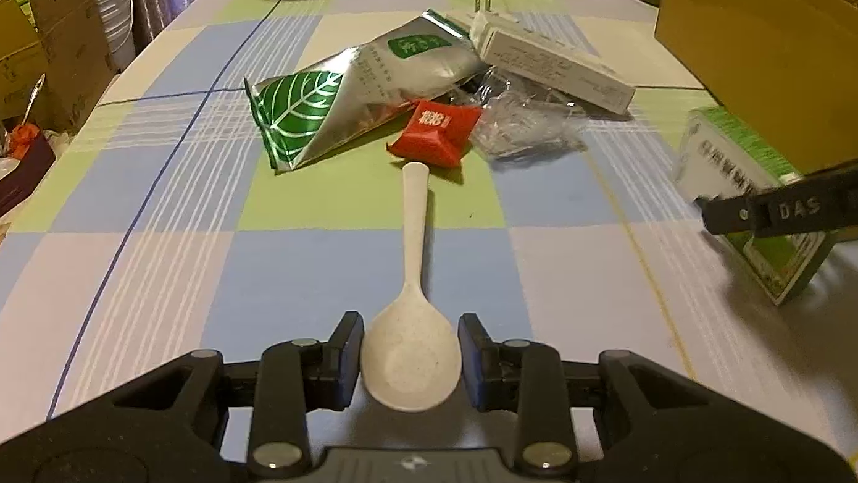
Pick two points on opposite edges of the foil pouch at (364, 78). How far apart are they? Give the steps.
Physical size: about 5.5 cm
Opposite edges: (352, 46), (381, 123)
Apparent size = sqrt((381 - 352)^2 + (123 - 46)^2) = 82 px
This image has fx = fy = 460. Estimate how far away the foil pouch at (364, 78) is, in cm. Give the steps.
Depth = focal length * physical size / apparent size = 460 * 5.5 / 82 = 30.9 cm
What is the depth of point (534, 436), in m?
0.065
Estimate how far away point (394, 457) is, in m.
0.060
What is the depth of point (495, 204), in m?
0.253
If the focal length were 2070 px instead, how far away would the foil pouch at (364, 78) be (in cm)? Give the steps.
Depth = focal length * physical size / apparent size = 2070 * 5.5 / 82 = 138.8 cm
